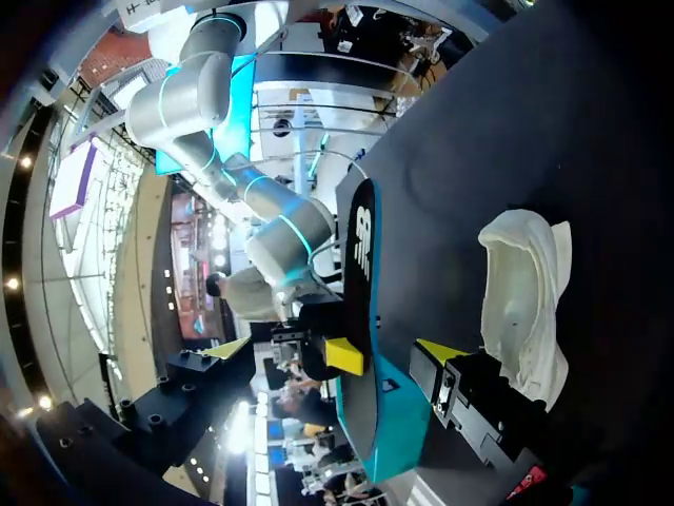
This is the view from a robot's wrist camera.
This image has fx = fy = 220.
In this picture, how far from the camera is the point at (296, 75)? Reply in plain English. Somewhere near 1.31 metres.
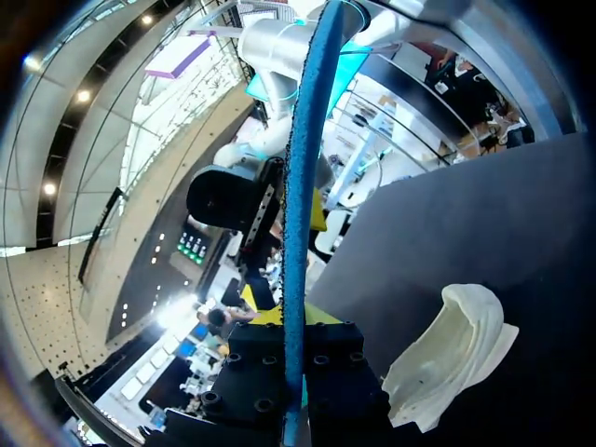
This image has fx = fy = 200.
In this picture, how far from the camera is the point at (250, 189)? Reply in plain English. Somewhere near 0.21 metres.
